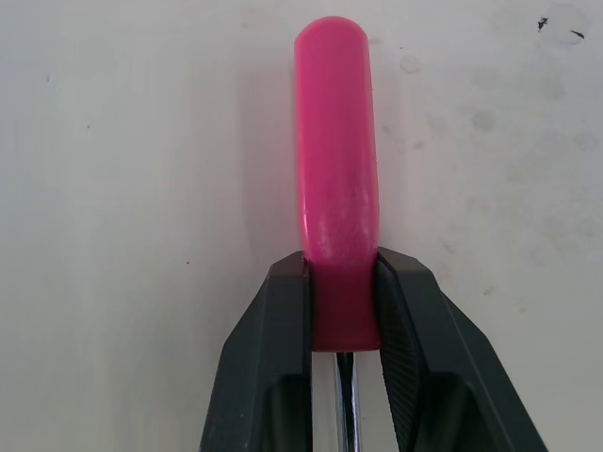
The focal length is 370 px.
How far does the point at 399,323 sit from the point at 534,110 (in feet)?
0.30

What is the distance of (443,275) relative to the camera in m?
0.10

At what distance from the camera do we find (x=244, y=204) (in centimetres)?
10.9

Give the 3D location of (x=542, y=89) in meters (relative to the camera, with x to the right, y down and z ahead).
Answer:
(0.075, -0.045, 0.117)

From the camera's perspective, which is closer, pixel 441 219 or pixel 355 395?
pixel 355 395

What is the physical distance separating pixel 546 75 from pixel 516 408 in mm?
108

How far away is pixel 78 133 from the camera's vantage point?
0.374 ft

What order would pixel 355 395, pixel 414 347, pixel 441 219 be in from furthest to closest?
1. pixel 441 219
2. pixel 355 395
3. pixel 414 347

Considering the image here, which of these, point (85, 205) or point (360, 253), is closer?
point (360, 253)

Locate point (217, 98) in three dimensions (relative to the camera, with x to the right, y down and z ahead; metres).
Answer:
(-0.027, -0.041, 0.117)

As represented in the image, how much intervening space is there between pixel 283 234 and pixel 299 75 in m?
0.04

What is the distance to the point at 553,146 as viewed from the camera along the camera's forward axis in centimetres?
11.3

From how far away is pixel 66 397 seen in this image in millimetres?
98

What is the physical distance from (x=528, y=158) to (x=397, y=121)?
0.135ft

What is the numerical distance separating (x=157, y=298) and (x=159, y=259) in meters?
0.01

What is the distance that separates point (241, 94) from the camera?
0.12m

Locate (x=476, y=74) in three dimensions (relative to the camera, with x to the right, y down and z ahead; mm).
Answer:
(54, -49, 117)

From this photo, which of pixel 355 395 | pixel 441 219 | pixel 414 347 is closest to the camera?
pixel 414 347

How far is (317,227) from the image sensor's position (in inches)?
3.49

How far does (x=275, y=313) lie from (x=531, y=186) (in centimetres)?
8.9

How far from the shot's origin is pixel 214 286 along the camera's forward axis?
0.341 feet

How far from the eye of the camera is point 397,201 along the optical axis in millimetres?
108

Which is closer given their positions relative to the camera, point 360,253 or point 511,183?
point 360,253
